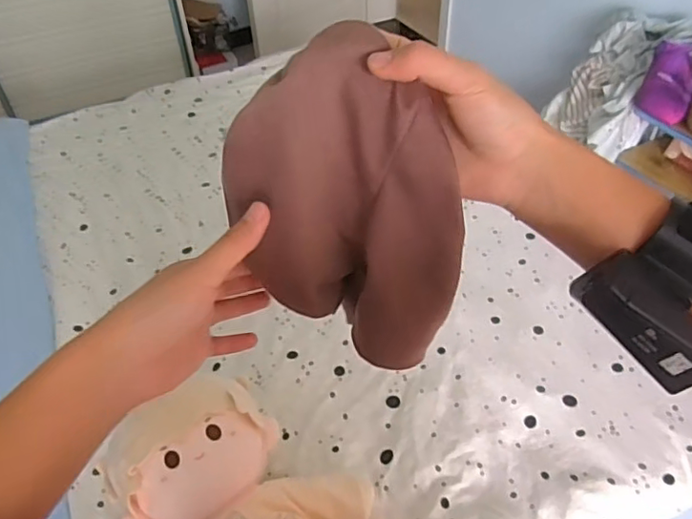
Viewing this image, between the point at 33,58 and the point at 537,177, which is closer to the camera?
the point at 537,177

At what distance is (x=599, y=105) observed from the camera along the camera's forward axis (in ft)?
5.51

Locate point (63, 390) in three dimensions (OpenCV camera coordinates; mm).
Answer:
(-132, 61, 261)

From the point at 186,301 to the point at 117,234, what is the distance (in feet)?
3.77

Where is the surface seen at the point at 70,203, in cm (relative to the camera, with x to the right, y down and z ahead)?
(-70.1, -14.3, 140.6)

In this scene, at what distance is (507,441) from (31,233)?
114.8 cm

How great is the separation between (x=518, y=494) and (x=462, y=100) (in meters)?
0.77

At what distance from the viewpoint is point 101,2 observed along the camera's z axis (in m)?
2.12

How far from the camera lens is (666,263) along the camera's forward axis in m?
0.28

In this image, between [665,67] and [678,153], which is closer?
[665,67]

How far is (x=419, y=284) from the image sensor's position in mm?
346

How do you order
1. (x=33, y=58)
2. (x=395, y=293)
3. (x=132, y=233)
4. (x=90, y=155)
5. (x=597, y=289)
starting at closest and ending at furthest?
(x=597, y=289)
(x=395, y=293)
(x=132, y=233)
(x=90, y=155)
(x=33, y=58)

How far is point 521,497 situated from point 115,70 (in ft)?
7.20

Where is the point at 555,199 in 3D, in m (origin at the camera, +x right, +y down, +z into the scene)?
(0.113, -0.032, 0.299)

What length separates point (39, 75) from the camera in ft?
7.05

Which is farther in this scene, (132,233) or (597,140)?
(597,140)

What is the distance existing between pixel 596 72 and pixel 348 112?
1703 mm

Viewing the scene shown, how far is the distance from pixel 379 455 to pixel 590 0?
1.90m

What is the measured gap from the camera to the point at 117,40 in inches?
87.62

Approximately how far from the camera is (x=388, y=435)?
3.168 ft

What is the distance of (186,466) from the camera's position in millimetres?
762

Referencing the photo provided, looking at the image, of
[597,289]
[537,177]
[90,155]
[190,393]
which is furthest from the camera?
[90,155]

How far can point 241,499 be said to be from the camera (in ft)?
2.59
